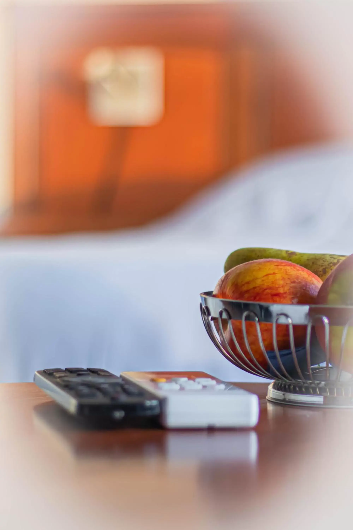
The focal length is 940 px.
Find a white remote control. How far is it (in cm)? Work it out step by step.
Pixel: (198, 400)
Opposite edges: (120, 376), (258, 415)
Apparent size = sqrt((258 - 120)^2 + (415 - 376)^2) = 143 px
Real size: about 8.7 cm
Depth = focal length * real size / apparent size = 940 * 8.7 / 143 = 57.2 cm
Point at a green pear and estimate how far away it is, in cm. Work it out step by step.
Pixel: (289, 255)
Opposite edges: (228, 255), (342, 261)
Apparent size = sqrt((342 - 228)^2 + (261 - 255)^2) = 114 px
Real size: about 9.2 cm
Depth = focal length * real size / apparent size = 940 * 9.2 / 114 = 75.9 cm
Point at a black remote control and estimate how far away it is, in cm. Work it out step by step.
Pixel: (97, 393)
Opposite edges: (34, 378), (159, 409)
Apparent size = sqrt((159 - 34)^2 + (409 - 378)^2) = 129 px
Real size: about 7.8 cm
Depth = focal length * real size / apparent size = 940 * 7.8 / 129 = 56.8 cm
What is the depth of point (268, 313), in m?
0.631
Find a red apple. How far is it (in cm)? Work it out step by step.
Pixel: (268, 291)
Opposite edges: (241, 360), (284, 261)
Apparent size = sqrt((284 - 241)^2 + (360 - 261)^2) = 108 px
Real size: about 7.6 cm
Depth = focal length * real size / apparent size = 940 * 7.6 / 108 = 66.1 cm
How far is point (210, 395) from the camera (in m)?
0.574
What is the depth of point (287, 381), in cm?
66.7
